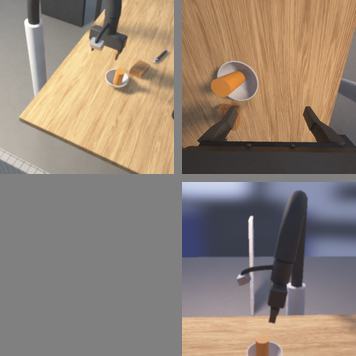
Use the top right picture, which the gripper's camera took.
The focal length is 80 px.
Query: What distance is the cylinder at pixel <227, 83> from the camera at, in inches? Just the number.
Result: 5.0
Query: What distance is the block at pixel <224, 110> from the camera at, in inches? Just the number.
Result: 8.5
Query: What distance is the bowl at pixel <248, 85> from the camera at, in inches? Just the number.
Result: 8.2
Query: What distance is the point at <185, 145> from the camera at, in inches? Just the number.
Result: 13.6
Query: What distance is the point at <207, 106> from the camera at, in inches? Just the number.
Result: 9.8
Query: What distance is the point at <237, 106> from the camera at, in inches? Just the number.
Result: 9.4
